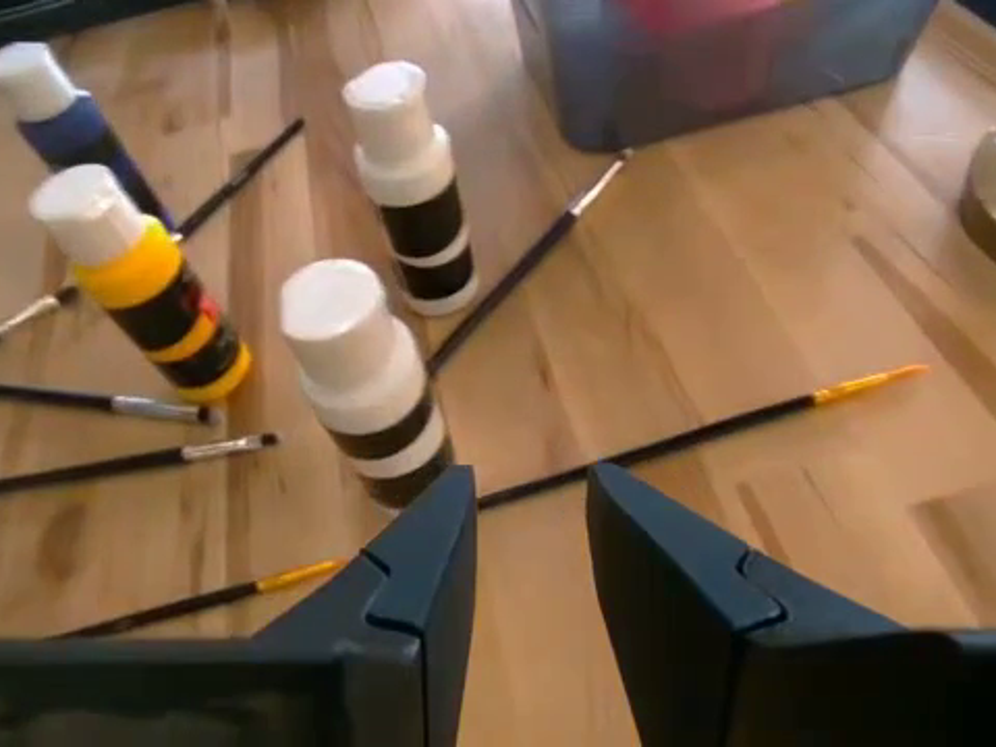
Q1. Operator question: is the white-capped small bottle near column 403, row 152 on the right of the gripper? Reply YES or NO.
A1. NO

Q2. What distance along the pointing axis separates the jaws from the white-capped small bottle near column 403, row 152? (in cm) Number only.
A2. 13.8

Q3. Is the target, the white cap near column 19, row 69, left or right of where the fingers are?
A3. left

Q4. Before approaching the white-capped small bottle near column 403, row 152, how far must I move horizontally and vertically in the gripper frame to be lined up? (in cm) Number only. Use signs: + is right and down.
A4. (-3.6, -4.6)

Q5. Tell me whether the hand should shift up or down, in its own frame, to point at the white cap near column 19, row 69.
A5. up

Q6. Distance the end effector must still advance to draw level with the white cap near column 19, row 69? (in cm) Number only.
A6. 19.7

